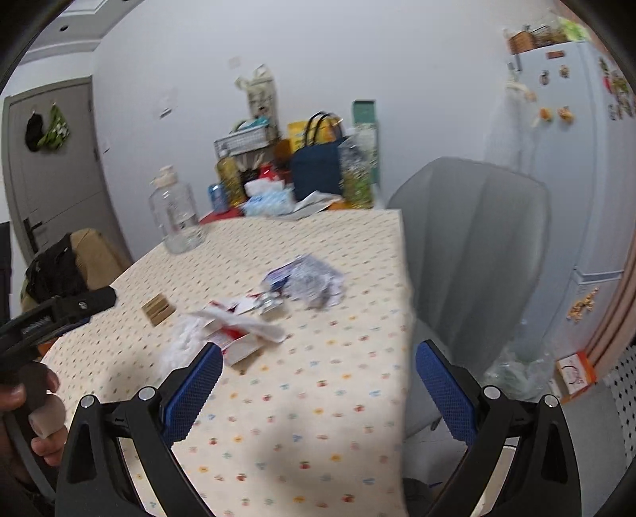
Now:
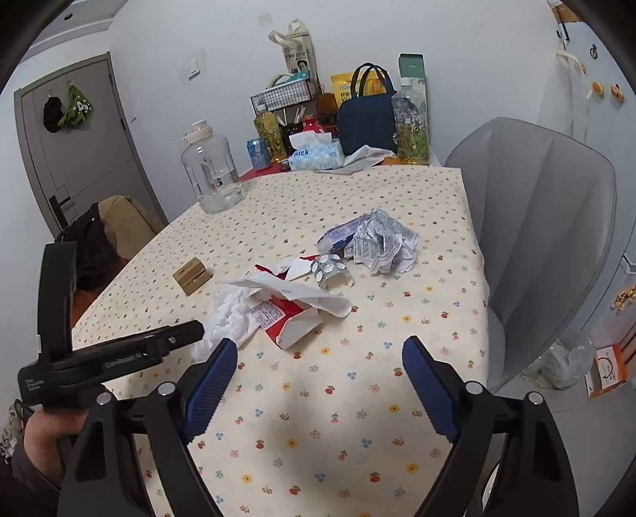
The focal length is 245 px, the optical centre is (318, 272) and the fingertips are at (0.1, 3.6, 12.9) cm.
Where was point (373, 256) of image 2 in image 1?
[305, 293]
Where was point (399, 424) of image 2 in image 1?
[323, 424]
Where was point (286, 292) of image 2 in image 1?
[234, 322]
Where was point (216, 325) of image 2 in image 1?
[177, 350]
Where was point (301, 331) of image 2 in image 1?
[244, 353]
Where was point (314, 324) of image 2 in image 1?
[254, 347]
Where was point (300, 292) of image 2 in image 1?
[245, 323]
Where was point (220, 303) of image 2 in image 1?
[181, 331]
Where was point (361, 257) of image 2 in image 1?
[297, 294]
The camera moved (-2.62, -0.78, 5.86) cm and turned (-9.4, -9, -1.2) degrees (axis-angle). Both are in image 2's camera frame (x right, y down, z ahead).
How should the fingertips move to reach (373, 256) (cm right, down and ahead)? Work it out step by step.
In image 1: (305, 293)
Lens distortion: small
Without the rotation = (305, 293) rotated by (9.4, 9, 1.2) degrees = (344, 253)
Parallax in x = 344 − 373 = -29 px
Pixels from centre = 344 − 318 = 26 px
Depth = (focal length × move right − pixels from centre × move ahead) ÷ parallax = (245 × (-2.62) − 26 × 5.86) ÷ (-29) = (-641.9 − 152.36) ÷ (-29) = -794.26 ÷ (-29) = 27.4 cm
Right of the camera = (x − centre x) × depth ÷ focal length = (373 − 318) × 27.4 ÷ 245 = 6.2 cm
Down from the camera = (y − centre y) × depth ÷ focal length = (256 − 272) × 27.4 ÷ 245 = -1.8 cm
Offset = (right, down, depth) − fingertips = (6.2, -1.8, 27.4) − (0.1, 3.6, 12.9) = (6.1, -5.4, 14.5) cm
Between the fingers? no
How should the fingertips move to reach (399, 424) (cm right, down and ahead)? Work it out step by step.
In image 1: (323, 424)
Lens distortion: too large to triangulate
Depth by eye ≈ 14.4 cm
Right of the camera ≈ 5.8 cm
Down from the camera ≈ 10.9 cm
Offset = (right, down, depth) − fingertips = (5.8, 10.9, 14.4) − (0.1, 3.6, 12.9) = (5.7, 7.3, 1.5) cm
Between the fingers? no
